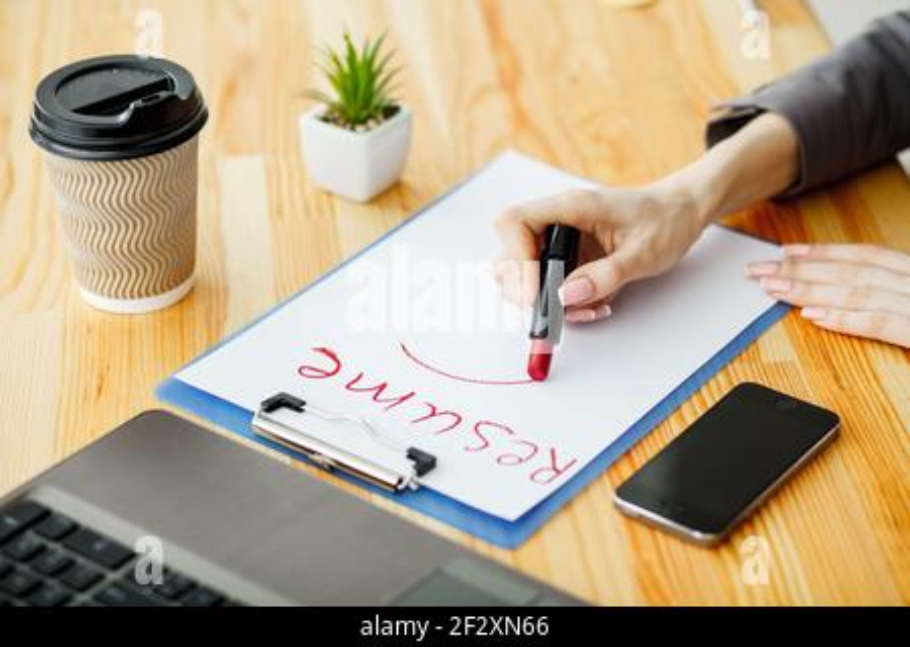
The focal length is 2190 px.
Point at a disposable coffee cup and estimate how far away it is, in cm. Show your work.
Pixel: (124, 176)
Endpoints: (110, 57), (142, 312)
Apparent size = sqrt((142 - 110)^2 + (312 - 57)^2) = 257 px
True size ≈ 13.6 cm
Depth = focal length * true size / apparent size = 2190 * 13.6 / 257 = 115.9 cm
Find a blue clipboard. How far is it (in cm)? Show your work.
Pixel: (441, 502)
Endpoints: (162, 399), (787, 308)
Apparent size = sqrt((787 - 162)^2 + (399 - 308)^2) = 632 px
True size ≈ 31.0 cm
Depth = focal length * true size / apparent size = 2190 * 31.0 / 632 = 107.4 cm
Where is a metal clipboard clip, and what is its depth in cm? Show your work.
Pixel: (338, 453)
Endpoints: (257, 413), (421, 476)
Apparent size = sqrt((421 - 257)^2 + (476 - 413)^2) = 176 px
True size ≈ 8.7 cm
Depth = focal length * true size / apparent size = 2190 * 8.7 / 176 = 108.3 cm
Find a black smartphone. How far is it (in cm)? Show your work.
Pixel: (726, 464)
Endpoints: (633, 516), (820, 407)
Apparent size = sqrt((820 - 633)^2 + (516 - 407)^2) = 216 px
True size ≈ 10.8 cm
Depth = focal length * true size / apparent size = 2190 * 10.8 / 216 = 109.5 cm
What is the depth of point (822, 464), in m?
1.117
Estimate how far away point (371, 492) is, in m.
1.080
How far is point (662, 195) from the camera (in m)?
1.277
